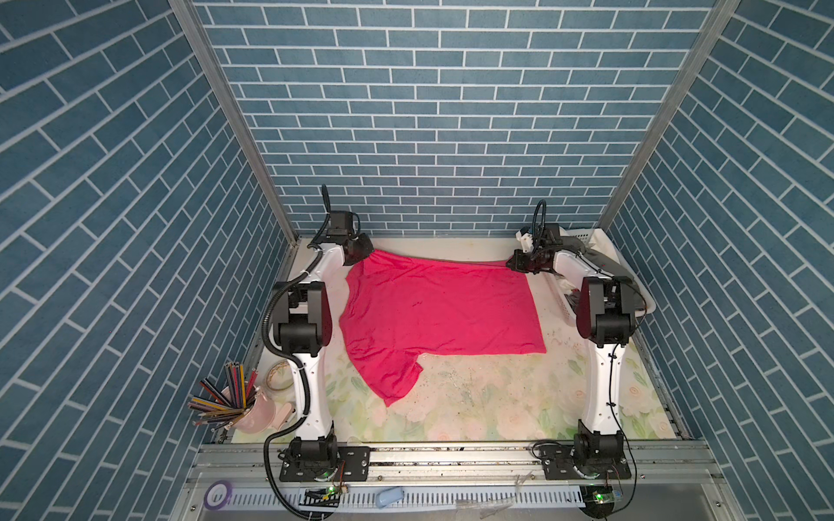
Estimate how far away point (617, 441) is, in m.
0.663
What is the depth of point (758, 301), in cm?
65.5
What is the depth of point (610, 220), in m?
1.189
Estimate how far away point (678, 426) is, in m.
0.844
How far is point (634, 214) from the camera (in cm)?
106.3
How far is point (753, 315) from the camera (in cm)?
66.0
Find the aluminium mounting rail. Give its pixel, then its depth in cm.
(655, 463), 77.2 cm
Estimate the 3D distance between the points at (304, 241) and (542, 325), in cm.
91.6
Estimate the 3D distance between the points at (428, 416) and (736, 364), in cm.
71.1
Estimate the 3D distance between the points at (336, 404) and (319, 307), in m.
0.393
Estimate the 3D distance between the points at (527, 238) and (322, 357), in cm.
70.4
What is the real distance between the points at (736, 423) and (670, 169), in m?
0.651
